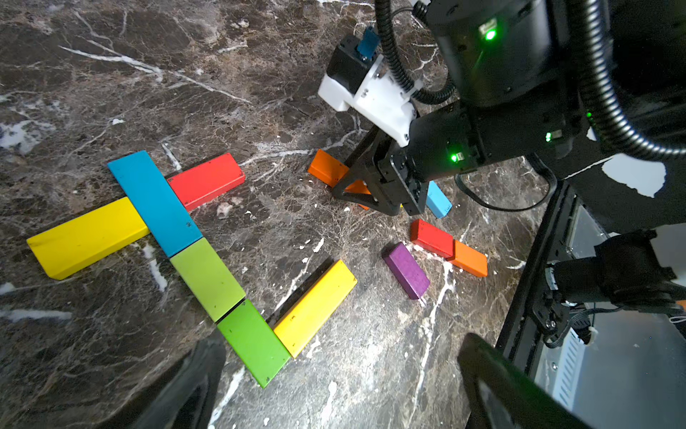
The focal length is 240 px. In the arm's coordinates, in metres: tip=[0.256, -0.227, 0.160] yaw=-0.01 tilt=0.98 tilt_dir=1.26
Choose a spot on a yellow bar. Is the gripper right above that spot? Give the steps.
Yellow bar: at (88, 237)
Going straight down, the gripper lands at: (274, 338)
Gap right in the image ≈ -0.144 m
Gap up in the image ≈ 0.063 m
Image right, in the arm's axes = (cos(yaw), sin(yaw)) = (cos(-0.01), sin(-0.01)) = (1.000, -0.010)
Image up, in the arm's axes = (-sin(yaw), cos(yaw)) = (0.010, 1.000)
Move = gap right × image right + gap up × image up = -0.144 × (1.000, -0.010) + 0.063 × (0.010, 1.000) = (-0.143, 0.064) m
Goal = tip + move = (0.256, -0.227) + (-0.143, 0.064) = (0.113, -0.163) m
Length of the move = √((-0.143)² + 0.064²) = 0.157 m
Lined up (within 0.02 m)? 0.157 ≥ 0.02, so no
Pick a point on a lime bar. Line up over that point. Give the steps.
Lime bar: at (207, 279)
Going straight down, the gripper lands at: (274, 338)
Gap right in the image ≈ -0.059 m
Gap up in the image ≈ 0.041 m
Image right, in the arm's axes = (cos(yaw), sin(yaw)) = (cos(-0.01), sin(-0.01)) = (1.000, -0.010)
Image up, in the arm's axes = (-sin(yaw), cos(yaw)) = (0.010, 1.000)
Move = gap right × image right + gap up × image up = -0.059 × (1.000, -0.010) + 0.041 × (0.010, 1.000) = (-0.059, 0.042) m
Goal = tip + move = (0.256, -0.227) + (-0.059, 0.042) = (0.197, -0.185) m
Length of the move = √((-0.059)² + 0.042²) = 0.072 m
Already lined up (within 0.02 m)? 0.072 ≥ 0.02, so no
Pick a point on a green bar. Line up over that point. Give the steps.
Green bar: at (252, 341)
Going straight down, the gripper lands at: (274, 338)
Gap right in the image ≈ -0.018 m
Gap up in the image ≈ -0.002 m
Image right, in the arm's axes = (cos(yaw), sin(yaw)) = (cos(-0.01), sin(-0.01)) = (1.000, -0.010)
Image up, in the arm's axes = (-sin(yaw), cos(yaw)) = (0.010, 1.000)
Move = gap right × image right + gap up × image up = -0.018 × (1.000, -0.010) + (-0.002) × (0.010, 1.000) = (-0.018, -0.002) m
Goal = tip + move = (0.256, -0.227) + (-0.018, -0.002) = (0.238, -0.229) m
Length of the move = √((-0.018)² + (-0.002)²) = 0.018 m
Already lined up (within 0.02 m)? 0.018 < 0.02, so yes
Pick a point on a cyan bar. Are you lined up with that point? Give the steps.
Cyan bar: at (153, 203)
Going straight down, the gripper lands at: (274, 338)
Gap right in the image ≈ -0.111 m
Gap up in the image ≈ 0.095 m
Image right, in the arm's axes = (cos(yaw), sin(yaw)) = (cos(-0.01), sin(-0.01)) = (1.000, -0.010)
Image up, in the arm's axes = (-sin(yaw), cos(yaw)) = (0.010, 1.000)
Move = gap right × image right + gap up × image up = -0.111 × (1.000, -0.010) + 0.095 × (0.010, 1.000) = (-0.110, 0.096) m
Goal = tip + move = (0.256, -0.227) + (-0.110, 0.096) = (0.146, -0.131) m
Length of the move = √((-0.110)² + 0.096²) = 0.146 m
Lined up (within 0.02 m)? 0.146 ≥ 0.02, so no
